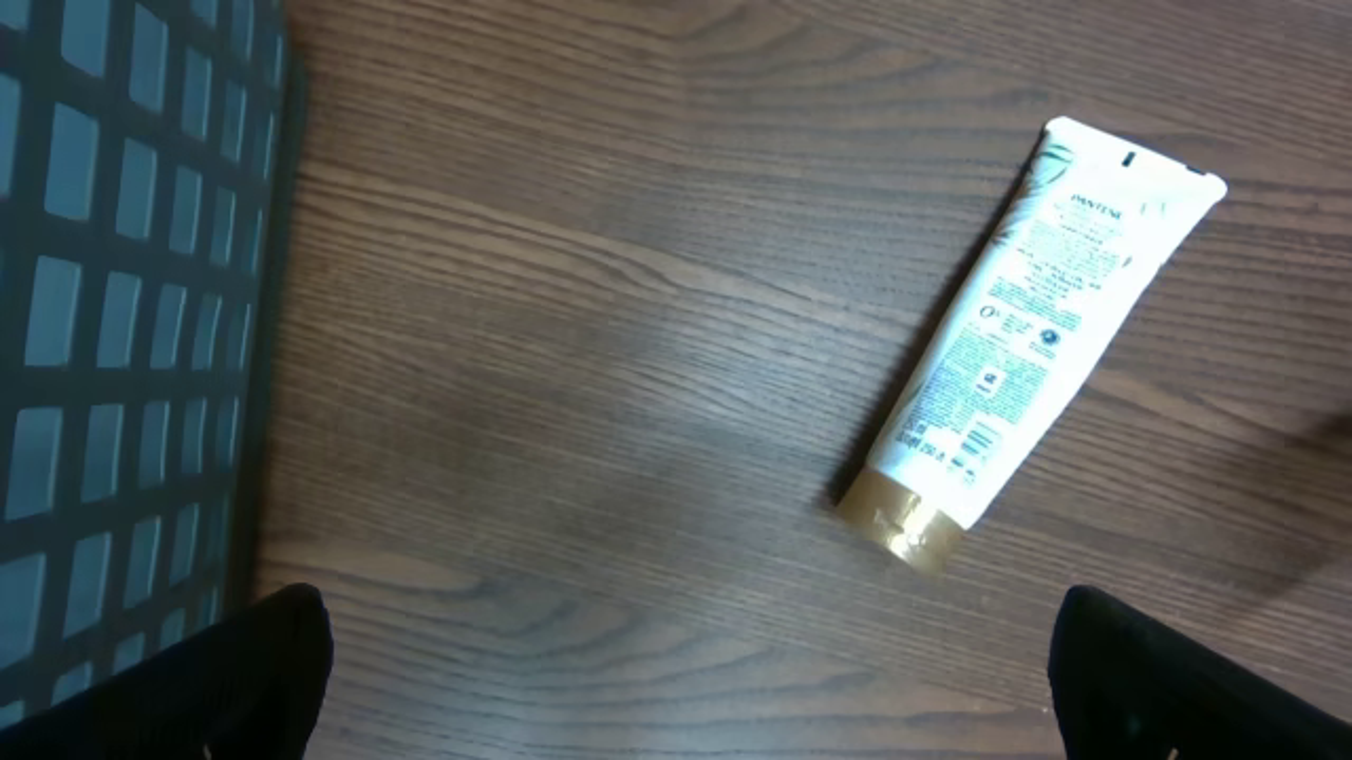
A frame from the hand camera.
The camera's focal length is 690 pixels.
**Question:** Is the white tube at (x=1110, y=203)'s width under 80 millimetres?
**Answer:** yes

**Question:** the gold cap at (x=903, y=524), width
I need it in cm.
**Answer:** 2.4 centimetres or so.

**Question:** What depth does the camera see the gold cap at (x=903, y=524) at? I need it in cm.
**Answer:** It's roughly 26.9 centimetres from the lens.

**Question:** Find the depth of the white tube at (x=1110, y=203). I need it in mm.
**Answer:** Its depth is about 288 millimetres.

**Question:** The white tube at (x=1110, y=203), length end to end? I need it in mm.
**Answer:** It's about 204 millimetres long.

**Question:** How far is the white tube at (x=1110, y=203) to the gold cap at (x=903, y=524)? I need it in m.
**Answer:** About 0.163 metres, straight-line.

